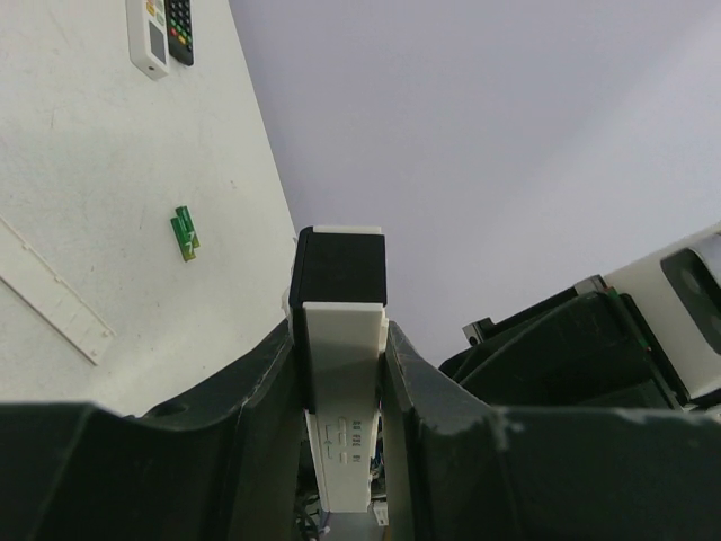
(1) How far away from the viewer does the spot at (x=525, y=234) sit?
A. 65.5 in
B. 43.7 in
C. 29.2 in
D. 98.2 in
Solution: C
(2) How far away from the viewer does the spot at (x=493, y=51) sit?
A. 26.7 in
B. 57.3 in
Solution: A
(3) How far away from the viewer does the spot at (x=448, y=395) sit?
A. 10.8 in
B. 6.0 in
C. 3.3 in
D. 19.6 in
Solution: C
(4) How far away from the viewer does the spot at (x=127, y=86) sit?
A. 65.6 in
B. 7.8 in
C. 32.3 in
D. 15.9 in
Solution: D
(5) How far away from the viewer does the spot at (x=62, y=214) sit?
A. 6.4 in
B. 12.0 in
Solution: B
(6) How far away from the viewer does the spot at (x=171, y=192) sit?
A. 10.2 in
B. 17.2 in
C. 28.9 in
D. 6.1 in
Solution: B
